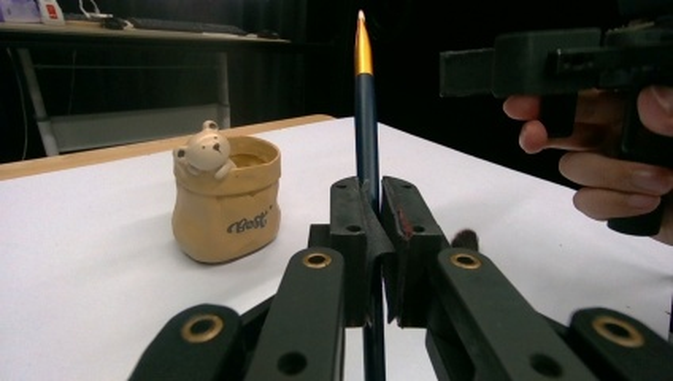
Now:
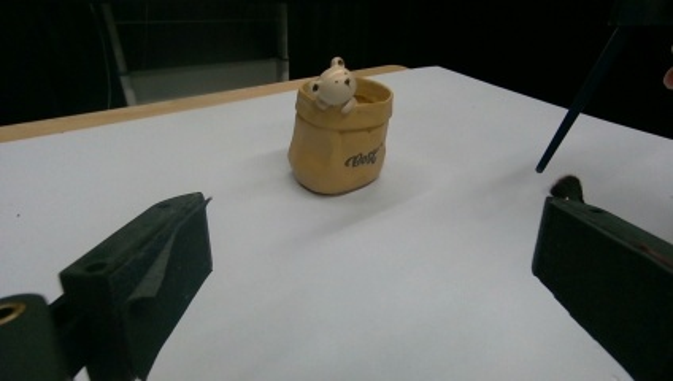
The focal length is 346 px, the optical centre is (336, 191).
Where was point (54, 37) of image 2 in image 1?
out of view
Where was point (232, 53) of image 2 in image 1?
[169, 99]
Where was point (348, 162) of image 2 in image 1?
[231, 229]
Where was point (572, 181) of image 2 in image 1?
[468, 235]
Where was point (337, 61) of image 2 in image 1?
[208, 124]
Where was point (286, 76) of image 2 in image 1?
[227, 122]
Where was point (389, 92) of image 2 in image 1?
[277, 152]
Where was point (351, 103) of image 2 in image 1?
[226, 168]
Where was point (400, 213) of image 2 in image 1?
hidden
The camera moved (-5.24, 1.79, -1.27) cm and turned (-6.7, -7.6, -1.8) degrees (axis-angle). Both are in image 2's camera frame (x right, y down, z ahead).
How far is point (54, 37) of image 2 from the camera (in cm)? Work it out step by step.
In image 1: out of view, so can't triangulate
Depth by eye ≈ 139.4 cm
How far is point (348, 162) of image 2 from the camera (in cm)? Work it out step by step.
In image 1: (231, 229)
Lens distortion: small
With the camera's turn undone = (231, 229) rotated by (6.7, 7.6, 1.8) degrees = (279, 185)
Parallax in x = 279 - 348 = -69 px
Pixels from centre = 279 - 336 = -57 px
Depth = (focal length * move right - pixels from centre * move ahead) / parallax = (346 * (-5.24) - (-57) * (-1.27)) / (-69) = (-1813.04 - 72.39) / (-69) = -1885.43 / (-69) = 27.3 cm
